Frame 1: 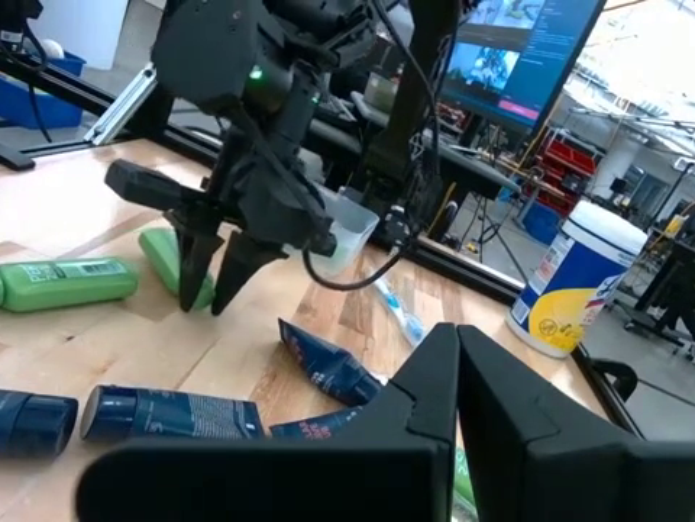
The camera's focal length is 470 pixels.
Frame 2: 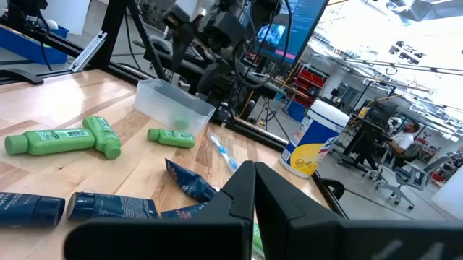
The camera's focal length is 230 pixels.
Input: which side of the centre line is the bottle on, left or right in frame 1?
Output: left
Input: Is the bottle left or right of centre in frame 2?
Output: left
